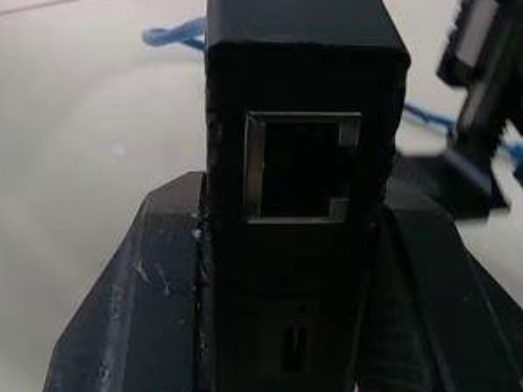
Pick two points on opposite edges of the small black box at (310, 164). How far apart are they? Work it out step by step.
Actual size ≈ 2.0 cm
Edges: (209, 164), (391, 165)
Apparent size = √((391 − 209)² + (165 − 164)²) = 182 px
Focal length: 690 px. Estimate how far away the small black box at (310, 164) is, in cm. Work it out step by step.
Distance = focal length × actual size ÷ apparent size = 690 × 2.0 ÷ 182 = 7.6 cm
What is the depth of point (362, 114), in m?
0.074
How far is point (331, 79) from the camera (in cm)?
7.3
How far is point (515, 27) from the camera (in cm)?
16.8
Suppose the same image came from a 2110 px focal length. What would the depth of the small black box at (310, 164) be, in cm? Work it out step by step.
Distance = focal length × actual size ÷ apparent size = 2110 × 2.0 ÷ 182 = 23.2 cm
